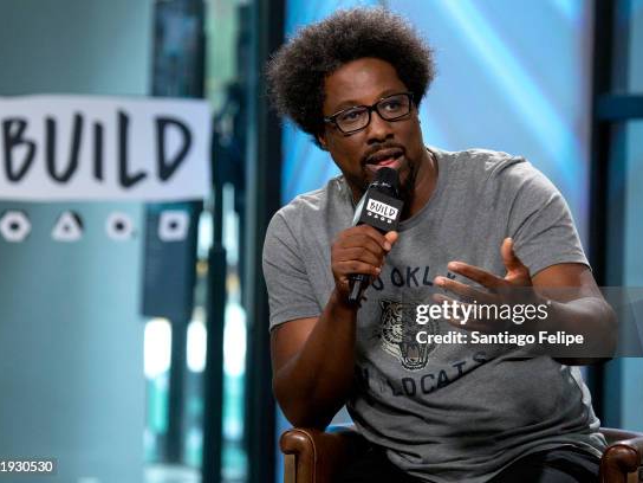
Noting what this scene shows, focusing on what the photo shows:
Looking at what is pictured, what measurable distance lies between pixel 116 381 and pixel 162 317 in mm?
257

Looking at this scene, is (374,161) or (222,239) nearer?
(374,161)

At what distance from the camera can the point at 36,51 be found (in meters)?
6.90

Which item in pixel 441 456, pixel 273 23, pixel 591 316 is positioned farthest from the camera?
pixel 273 23

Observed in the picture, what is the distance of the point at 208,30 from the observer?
7.15 m

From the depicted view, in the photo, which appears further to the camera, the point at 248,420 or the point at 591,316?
the point at 248,420

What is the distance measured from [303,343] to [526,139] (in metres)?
3.12

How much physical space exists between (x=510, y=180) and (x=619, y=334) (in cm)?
82

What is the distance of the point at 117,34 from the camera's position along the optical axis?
7055 mm

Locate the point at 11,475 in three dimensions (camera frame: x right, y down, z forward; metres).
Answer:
(-0.96, 0.72, 6.89)

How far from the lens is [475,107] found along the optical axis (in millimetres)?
7067

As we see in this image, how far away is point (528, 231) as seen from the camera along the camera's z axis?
3869mm

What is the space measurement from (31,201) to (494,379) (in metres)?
3.32

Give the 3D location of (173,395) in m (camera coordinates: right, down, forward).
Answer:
(-0.48, 0.50, 7.18)

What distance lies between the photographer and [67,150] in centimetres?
690

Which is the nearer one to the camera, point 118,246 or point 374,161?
point 374,161

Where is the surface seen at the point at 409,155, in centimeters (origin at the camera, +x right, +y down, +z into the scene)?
(16, -15, 395)

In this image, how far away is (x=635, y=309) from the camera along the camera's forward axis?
10.6 ft

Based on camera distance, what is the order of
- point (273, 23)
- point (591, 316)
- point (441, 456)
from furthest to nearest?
point (273, 23) → point (441, 456) → point (591, 316)

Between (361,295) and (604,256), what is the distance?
3726 millimetres

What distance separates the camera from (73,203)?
696 cm

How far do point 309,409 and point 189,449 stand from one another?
3.17 meters

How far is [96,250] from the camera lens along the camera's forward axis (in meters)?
7.01
